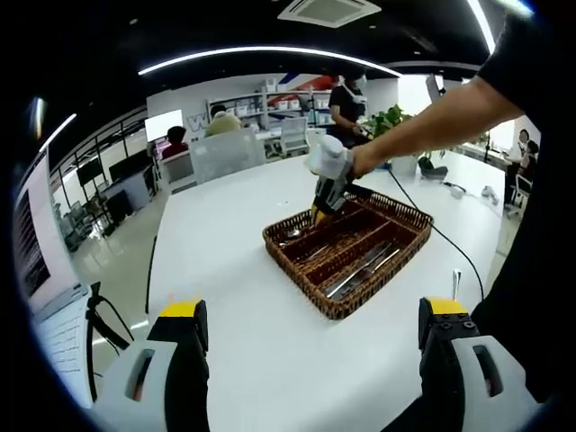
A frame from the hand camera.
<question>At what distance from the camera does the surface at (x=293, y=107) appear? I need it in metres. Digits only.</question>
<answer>4.48</answer>
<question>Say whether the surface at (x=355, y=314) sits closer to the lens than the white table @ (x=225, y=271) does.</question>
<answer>Yes.</answer>
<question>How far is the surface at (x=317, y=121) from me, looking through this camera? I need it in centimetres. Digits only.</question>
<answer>430</answer>
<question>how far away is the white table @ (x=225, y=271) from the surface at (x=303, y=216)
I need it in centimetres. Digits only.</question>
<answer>23</answer>
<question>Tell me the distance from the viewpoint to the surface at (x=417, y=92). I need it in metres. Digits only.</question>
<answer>3.59</answer>
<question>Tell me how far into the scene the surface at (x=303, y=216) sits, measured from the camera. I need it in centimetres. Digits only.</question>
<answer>48</answer>
